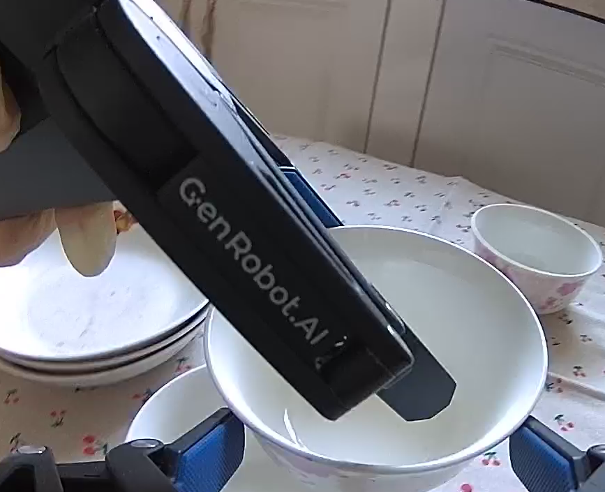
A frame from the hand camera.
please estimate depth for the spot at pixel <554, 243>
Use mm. The camera is 407 millimetres from the spot at pixel <554, 243>.
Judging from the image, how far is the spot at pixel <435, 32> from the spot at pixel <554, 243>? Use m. Best guess: 0.480 metres.
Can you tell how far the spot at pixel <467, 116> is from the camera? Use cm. Looks like 79.0 centimetres.
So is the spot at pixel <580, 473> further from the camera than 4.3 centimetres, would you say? Yes.
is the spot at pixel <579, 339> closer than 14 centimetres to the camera No.
